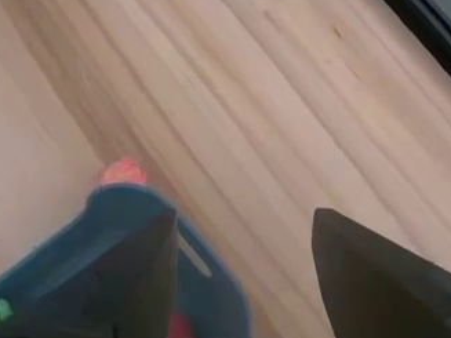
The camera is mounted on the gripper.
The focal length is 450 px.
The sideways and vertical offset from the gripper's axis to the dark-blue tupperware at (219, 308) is 0.5 cm to the left and 10.4 cm down.
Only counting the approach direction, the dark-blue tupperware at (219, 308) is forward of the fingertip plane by 9.1 cm.
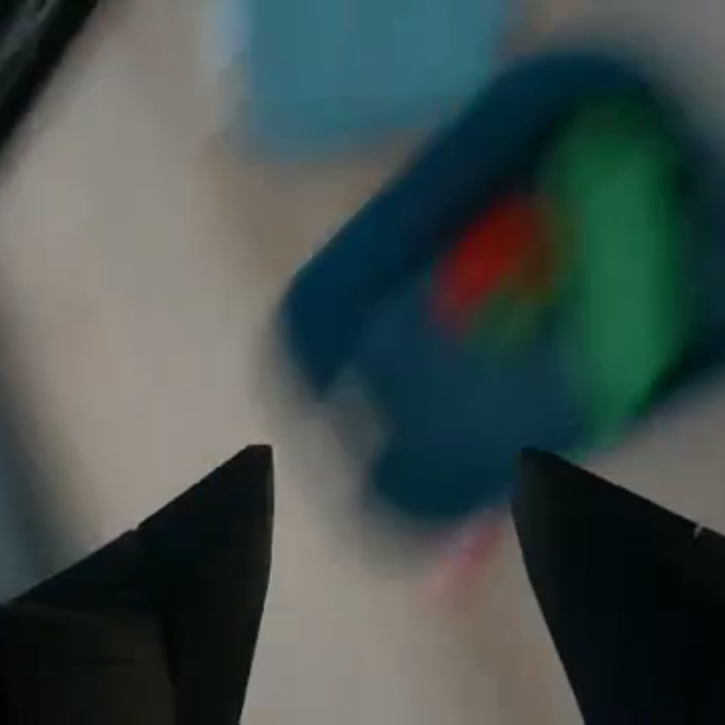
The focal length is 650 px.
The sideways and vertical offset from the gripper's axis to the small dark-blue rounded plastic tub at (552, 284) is 6.4 cm to the right and 0.6 cm up.
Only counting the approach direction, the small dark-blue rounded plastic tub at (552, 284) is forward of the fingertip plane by 12.2 cm.
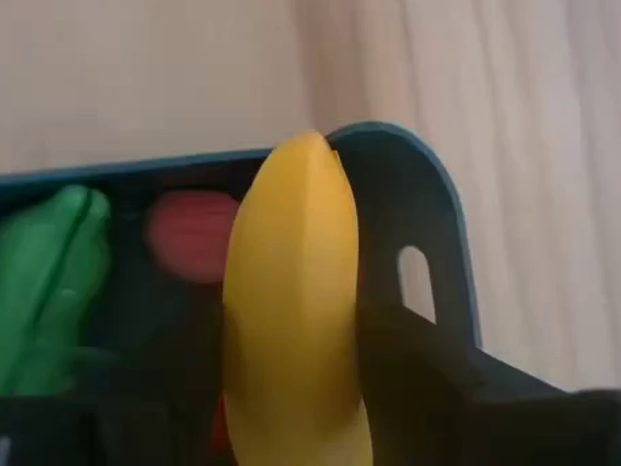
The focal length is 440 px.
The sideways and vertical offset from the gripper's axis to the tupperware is 3.8 cm to the right and 1.9 cm up.
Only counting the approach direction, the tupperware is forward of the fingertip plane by 2.7 cm.
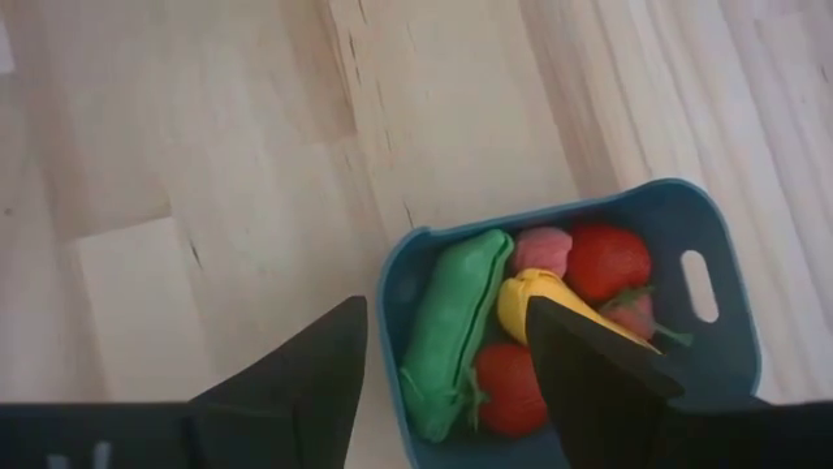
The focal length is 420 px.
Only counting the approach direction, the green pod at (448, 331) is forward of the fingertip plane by 5.4 cm.
